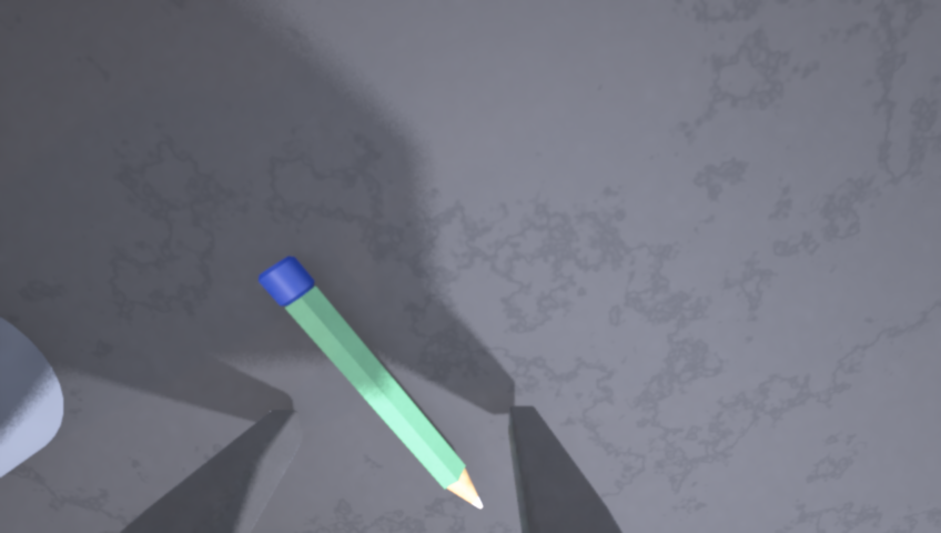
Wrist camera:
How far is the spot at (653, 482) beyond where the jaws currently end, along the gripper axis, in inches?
0.3in

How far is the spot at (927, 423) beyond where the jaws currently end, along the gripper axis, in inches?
0.4in

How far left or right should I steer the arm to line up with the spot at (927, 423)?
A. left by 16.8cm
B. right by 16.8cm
B. right by 16.8cm

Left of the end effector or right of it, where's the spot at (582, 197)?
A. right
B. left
A. right

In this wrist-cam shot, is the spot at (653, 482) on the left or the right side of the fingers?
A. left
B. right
B. right

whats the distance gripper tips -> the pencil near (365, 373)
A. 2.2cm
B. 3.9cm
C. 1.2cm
A. 2.2cm

